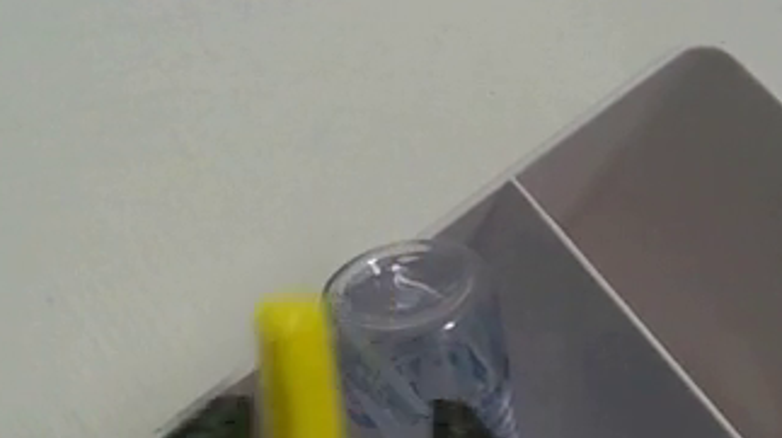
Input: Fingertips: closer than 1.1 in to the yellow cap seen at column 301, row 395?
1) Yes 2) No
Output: 2)
